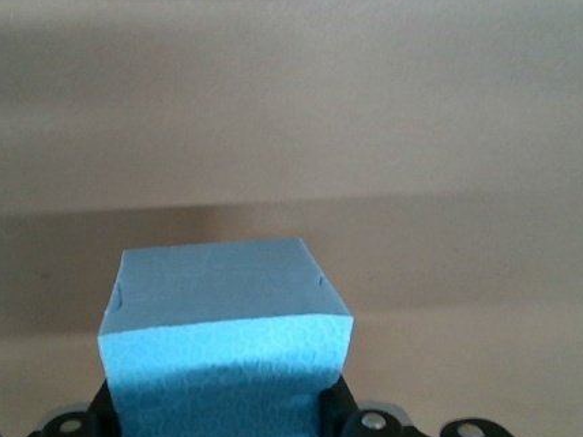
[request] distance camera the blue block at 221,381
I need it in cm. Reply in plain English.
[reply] 12.5 cm or so.
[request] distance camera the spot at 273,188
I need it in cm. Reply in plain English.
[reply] 23.1 cm or so.
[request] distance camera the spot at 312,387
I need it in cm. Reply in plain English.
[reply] 13.0 cm or so.
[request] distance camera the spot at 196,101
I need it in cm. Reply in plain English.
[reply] 21.1 cm or so.
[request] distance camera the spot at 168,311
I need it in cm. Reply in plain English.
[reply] 12.5 cm or so.
